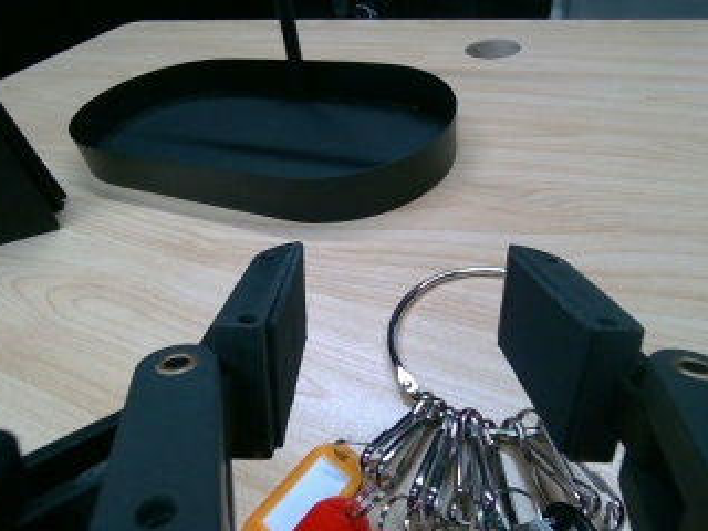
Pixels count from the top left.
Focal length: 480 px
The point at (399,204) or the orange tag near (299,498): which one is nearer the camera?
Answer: The orange tag near (299,498)
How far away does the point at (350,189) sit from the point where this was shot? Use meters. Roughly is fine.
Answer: Approx. 0.25m
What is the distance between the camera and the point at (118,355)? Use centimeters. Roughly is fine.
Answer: Approx. 22cm
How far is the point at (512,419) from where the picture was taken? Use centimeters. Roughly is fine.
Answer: Approx. 16cm
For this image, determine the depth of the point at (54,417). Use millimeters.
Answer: Approx. 198mm
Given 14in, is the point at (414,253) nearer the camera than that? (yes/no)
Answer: Yes
